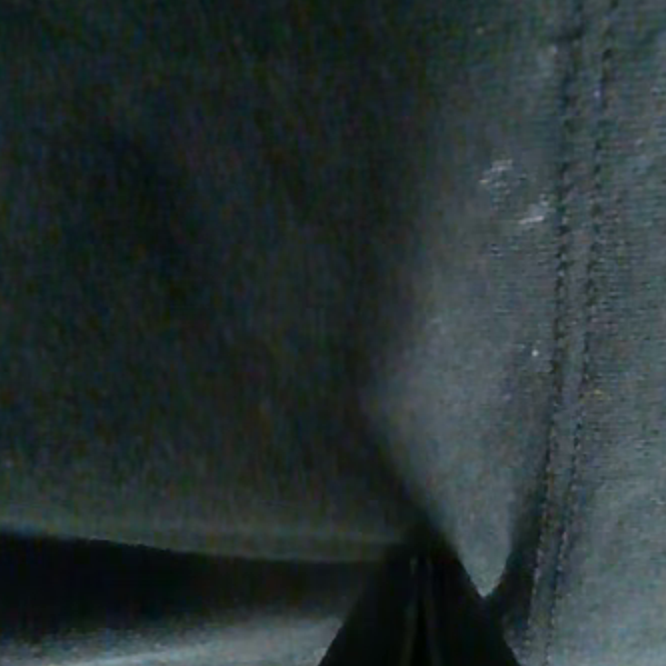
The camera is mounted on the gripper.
(1) which direction should the robot hand go, and how much, to face the black fabric at (291, 275) straight on
Solution: Move the gripper 15 millimeters left and 47 millimeters up.
(2) What distance is the black fabric at (291, 275) from the camera at?
Solution: Around 78 millimeters.
